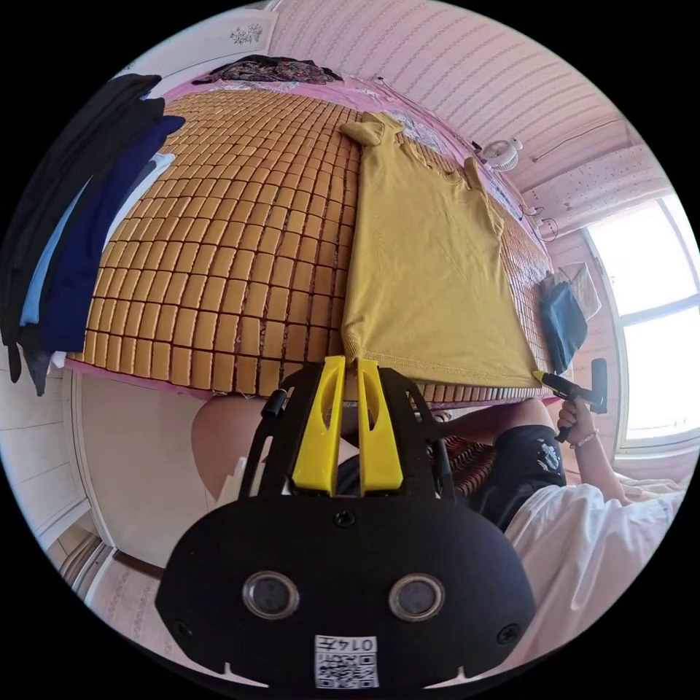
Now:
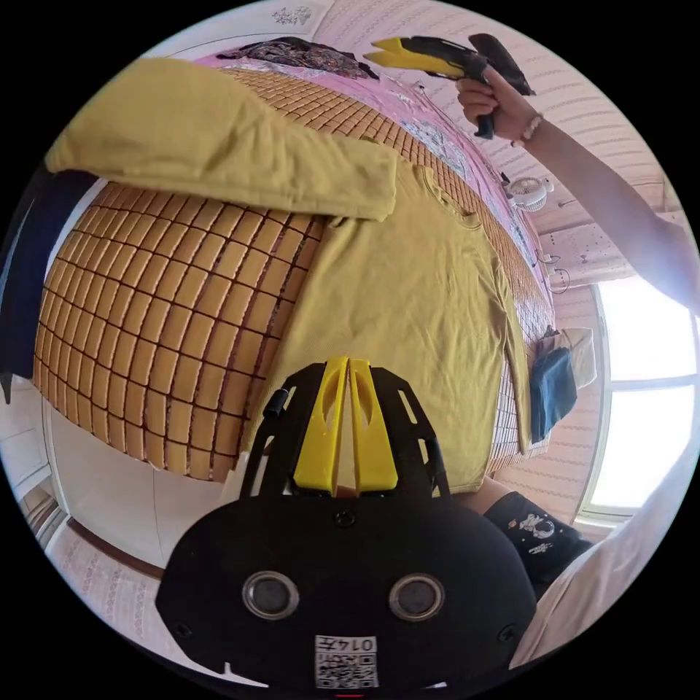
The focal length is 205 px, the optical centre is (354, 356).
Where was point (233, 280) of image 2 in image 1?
[301, 234]
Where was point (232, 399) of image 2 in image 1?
[318, 315]
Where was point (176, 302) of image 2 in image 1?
[259, 250]
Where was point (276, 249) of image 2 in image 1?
[326, 213]
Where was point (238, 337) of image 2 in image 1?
[315, 270]
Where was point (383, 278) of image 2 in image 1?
[403, 229]
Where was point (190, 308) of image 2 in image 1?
[273, 254]
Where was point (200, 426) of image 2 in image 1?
[293, 340]
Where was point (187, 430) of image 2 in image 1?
[280, 346]
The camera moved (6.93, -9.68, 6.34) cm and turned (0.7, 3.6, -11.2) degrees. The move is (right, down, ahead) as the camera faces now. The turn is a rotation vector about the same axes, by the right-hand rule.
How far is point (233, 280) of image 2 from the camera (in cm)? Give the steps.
Same point in image 1: (301, 234)
Lens distortion: too large to triangulate
Depth by eye ≈ 17.9 cm
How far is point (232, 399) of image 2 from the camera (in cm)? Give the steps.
Same point in image 1: (318, 315)
Lens distortion: too large to triangulate
Depth by eye ≈ 17.5 cm
